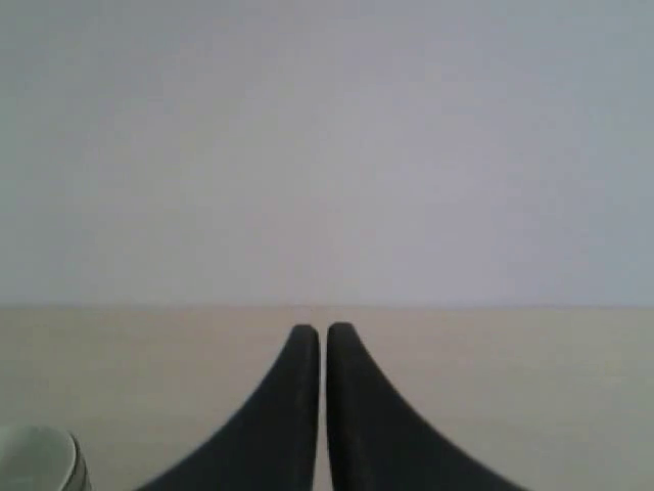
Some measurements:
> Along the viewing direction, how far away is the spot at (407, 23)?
About 58.3 centimeters from the camera.
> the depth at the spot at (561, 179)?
Roughly 62.8 centimeters.
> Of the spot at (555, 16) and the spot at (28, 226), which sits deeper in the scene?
I'd go with the spot at (28, 226).
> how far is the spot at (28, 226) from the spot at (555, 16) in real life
Around 76.0 centimeters, point to point.
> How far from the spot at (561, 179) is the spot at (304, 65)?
roughly 34.7 centimeters
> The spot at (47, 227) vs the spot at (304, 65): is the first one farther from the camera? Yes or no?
Yes
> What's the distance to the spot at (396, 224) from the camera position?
Roughly 68.0 centimeters.
